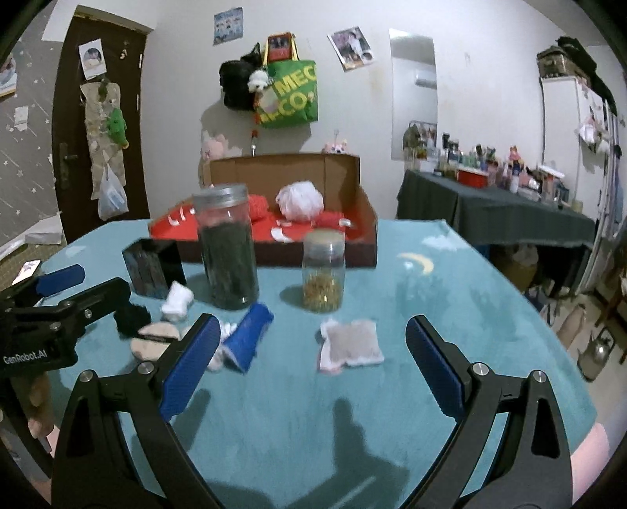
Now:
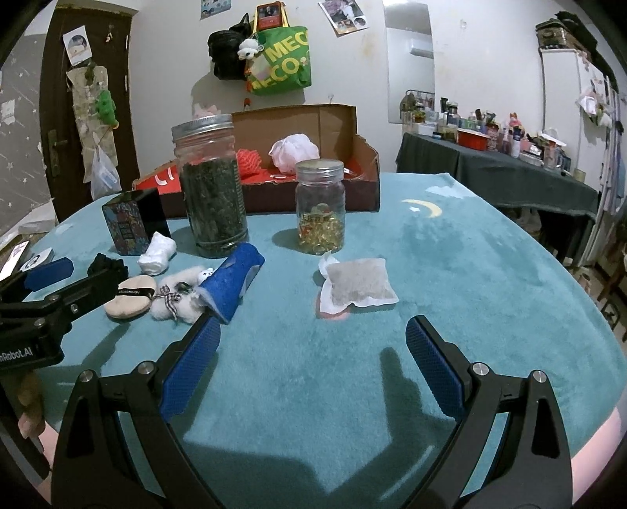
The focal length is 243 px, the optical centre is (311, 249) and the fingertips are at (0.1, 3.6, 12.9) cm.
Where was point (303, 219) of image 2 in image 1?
[308, 284]
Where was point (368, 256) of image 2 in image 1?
[363, 317]
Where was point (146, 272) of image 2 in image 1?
[168, 319]
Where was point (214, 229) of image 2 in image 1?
[231, 288]
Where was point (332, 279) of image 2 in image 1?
[331, 339]
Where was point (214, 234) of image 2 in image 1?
[229, 290]
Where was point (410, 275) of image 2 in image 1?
[397, 335]
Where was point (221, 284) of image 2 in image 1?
[240, 343]
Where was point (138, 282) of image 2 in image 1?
[162, 330]
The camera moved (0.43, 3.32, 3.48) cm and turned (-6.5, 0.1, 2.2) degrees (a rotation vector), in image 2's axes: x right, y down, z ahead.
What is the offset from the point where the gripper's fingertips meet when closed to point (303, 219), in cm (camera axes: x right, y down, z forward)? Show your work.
Match in image 1: (308, 284)
Lens distortion: small
Corrected for the turn = (308, 284) rotated by (6.5, -0.1, -2.2) degrees = (308, 256)
Shift in y = 256 − 219 = 37 px
Pixels from centre = 256 − 249 = 7 px
Depth = (focal length × move down − pixels from centre × move ahead) / shift = (243 × 3.32 − 7 × 3.48) / 37 = (806.76 − 24.36) / 37 = 782.4 / 37 = 21.1 cm
Right of the camera = (x − centre x) × depth / focal length = (303 − 311) × 21.1 / 243 = -0.7 cm
Down from the camera = (y − centre y) × depth / focal length = (219 − 249) × 21.1 / 243 = -2.6 cm
Offset = (right, down, depth) − fingertips = (-0.7, -2.6, 21.1) − (0.1, 3.6, 12.9) = (-0.8, -6.2, 8.2) cm
Between the fingers? no
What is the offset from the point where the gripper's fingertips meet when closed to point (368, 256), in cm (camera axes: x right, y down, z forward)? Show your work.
Match in image 1: (363, 317)
Lens distortion: too large to triangulate
Depth ≈ 20.7 cm
Right of the camera = (x − centre x) × depth / focal length = (368 − 311) × 20.7 / 243 = 4.9 cm
Down from the camera = (y − centre y) × depth / focal length = (256 − 249) × 20.7 / 243 = 0.6 cm
Offset = (right, down, depth) − fingertips = (4.9, 0.6, 20.7) − (0.1, 3.6, 12.9) = (4.8, -3.0, 7.8) cm
Between the fingers? no
